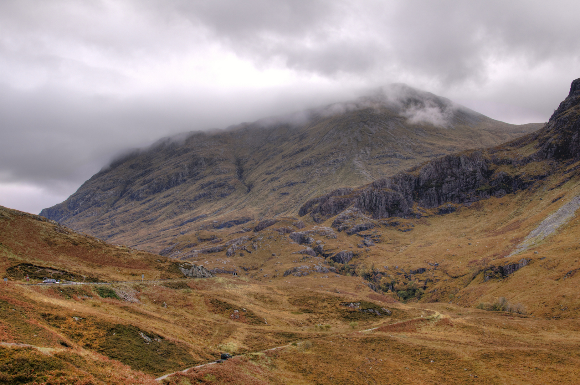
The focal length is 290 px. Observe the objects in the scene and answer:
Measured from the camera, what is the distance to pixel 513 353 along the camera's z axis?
55406 millimetres

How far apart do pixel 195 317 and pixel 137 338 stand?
24306 mm

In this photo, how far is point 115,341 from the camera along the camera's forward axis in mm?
36188

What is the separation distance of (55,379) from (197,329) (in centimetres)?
3614

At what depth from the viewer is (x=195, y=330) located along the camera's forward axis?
179ft

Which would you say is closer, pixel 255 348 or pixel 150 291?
pixel 255 348

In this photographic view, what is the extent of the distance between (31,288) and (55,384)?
3475 cm

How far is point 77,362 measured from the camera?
2511cm

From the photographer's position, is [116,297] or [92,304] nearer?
[92,304]

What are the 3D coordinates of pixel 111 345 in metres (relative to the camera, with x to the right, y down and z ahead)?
(-21.56, 18.53, 34.91)

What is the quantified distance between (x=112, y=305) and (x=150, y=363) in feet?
73.0

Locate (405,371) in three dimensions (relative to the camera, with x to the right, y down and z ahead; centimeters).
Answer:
(1981, 3079, 4959)

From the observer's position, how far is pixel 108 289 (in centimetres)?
5938

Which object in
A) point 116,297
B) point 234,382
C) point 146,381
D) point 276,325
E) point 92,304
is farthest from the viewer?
point 276,325

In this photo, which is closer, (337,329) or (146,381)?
(146,381)

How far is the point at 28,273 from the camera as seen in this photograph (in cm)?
6128

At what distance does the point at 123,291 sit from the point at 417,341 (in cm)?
6538

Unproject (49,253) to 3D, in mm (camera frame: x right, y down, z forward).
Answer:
(-64546, 16400, 77562)

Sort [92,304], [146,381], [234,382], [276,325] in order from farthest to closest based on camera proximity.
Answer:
1. [276,325]
2. [92,304]
3. [234,382]
4. [146,381]

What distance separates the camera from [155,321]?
1998 inches

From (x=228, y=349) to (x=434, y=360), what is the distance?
1509 inches

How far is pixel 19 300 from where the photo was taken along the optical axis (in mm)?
36969

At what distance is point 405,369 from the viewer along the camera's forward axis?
165 feet
